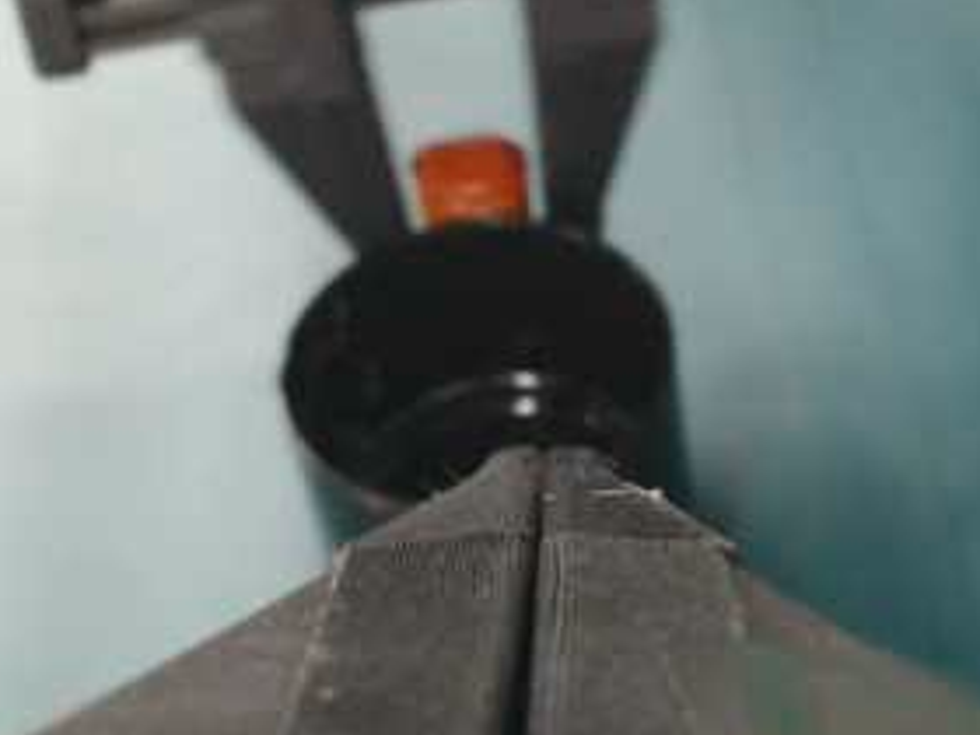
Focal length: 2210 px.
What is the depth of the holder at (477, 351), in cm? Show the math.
Real span ≈ 7.2 cm
Opposite edges: (280, 370), (672, 349)
Apparent span = sqrt((672 - 280)^2 + (370 - 349)^2) = 393 px
Distance = focal length * real span / apparent span = 2210 * 7.2 / 393 = 40.5 cm
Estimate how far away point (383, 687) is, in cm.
8.1
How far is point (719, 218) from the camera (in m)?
0.509
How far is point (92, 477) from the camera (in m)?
0.473
